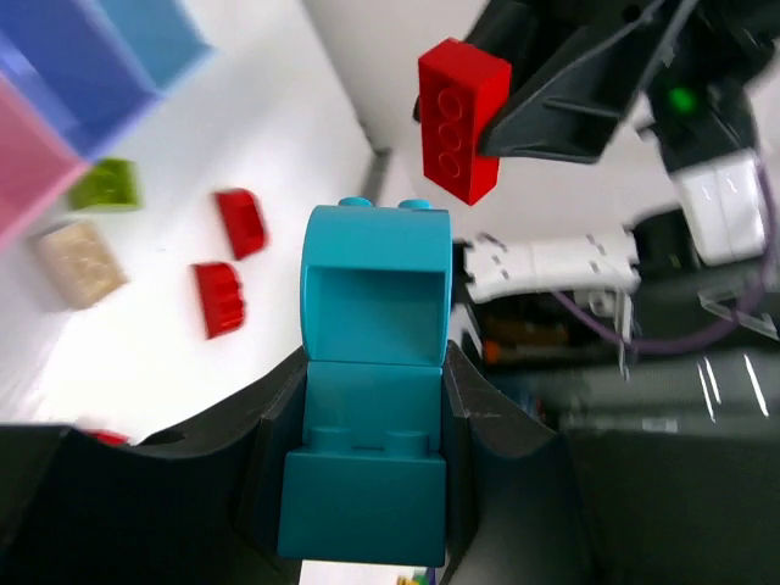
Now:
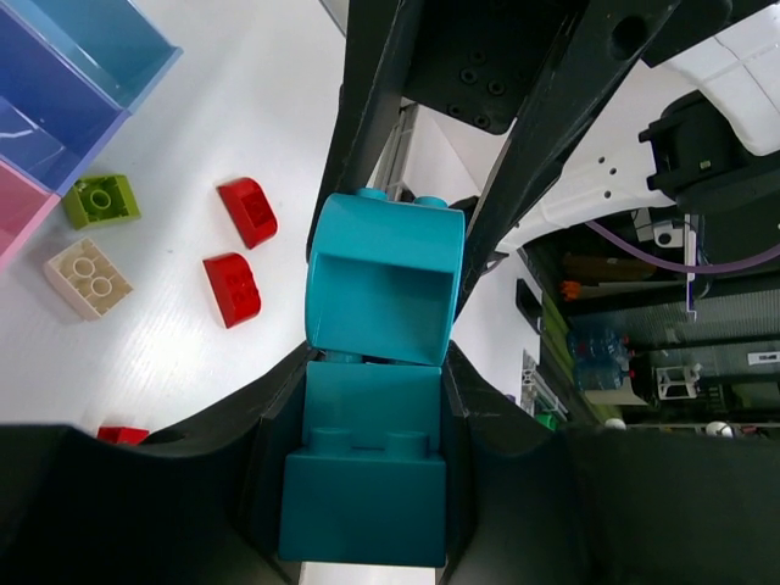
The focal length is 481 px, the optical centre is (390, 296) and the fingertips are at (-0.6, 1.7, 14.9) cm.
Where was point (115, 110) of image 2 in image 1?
[145, 92]
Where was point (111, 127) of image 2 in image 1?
[140, 107]
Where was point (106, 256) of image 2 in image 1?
[104, 242]
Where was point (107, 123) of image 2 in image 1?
[135, 104]
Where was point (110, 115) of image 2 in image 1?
[138, 96]
